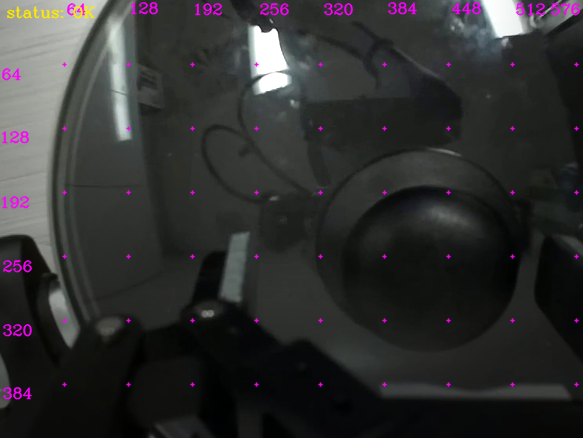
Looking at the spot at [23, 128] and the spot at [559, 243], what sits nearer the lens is the spot at [559, 243].
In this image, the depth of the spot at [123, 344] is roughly 108 mm.
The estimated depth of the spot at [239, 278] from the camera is 134 mm.
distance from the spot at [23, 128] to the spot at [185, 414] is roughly 241 mm
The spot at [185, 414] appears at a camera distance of 119 mm.
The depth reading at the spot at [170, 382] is 114 mm.
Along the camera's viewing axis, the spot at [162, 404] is 114 mm out.
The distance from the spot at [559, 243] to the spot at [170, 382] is 105 mm.
